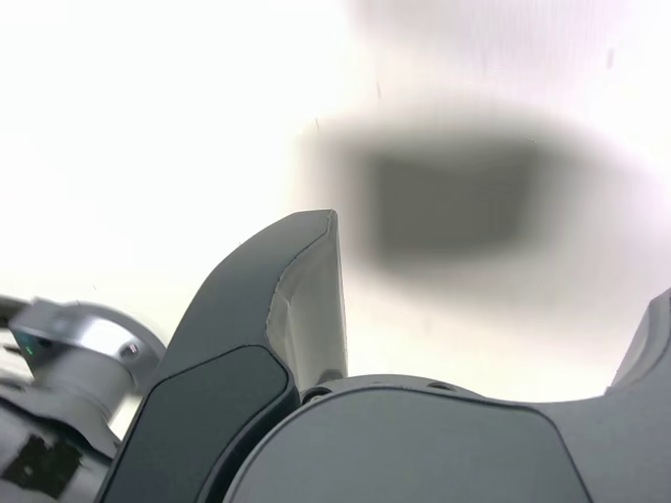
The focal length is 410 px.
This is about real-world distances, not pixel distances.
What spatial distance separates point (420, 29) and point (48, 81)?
186 millimetres

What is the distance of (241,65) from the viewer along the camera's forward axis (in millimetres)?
188

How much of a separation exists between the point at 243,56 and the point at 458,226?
13.8 cm

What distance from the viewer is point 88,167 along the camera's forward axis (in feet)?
0.77

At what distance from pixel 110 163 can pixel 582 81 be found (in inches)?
9.49

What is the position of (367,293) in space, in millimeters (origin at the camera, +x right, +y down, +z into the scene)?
(23, 27, 264)

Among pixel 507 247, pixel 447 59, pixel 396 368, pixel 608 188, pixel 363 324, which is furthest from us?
pixel 396 368

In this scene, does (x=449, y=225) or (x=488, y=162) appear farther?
(x=449, y=225)

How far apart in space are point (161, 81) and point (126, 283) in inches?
6.19

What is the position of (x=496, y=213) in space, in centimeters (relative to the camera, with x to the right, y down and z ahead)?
(8.6, -2.0, 21.4)

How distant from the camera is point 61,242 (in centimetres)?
27.9

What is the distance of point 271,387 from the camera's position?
67 millimetres

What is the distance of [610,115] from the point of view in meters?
0.18

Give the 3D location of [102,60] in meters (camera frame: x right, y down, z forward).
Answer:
(-0.111, -0.093, 0.196)

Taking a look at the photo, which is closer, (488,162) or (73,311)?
(488,162)

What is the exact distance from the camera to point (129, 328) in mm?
314

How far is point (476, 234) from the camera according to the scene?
22.4 cm

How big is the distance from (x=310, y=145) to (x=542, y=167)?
11.3cm

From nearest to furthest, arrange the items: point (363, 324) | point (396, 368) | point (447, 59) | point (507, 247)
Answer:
point (447, 59) → point (507, 247) → point (363, 324) → point (396, 368)

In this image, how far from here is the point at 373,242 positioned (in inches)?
9.37

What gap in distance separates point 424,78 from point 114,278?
0.25 meters

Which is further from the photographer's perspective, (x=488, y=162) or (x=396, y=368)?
(x=396, y=368)

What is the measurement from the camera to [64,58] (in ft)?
0.65
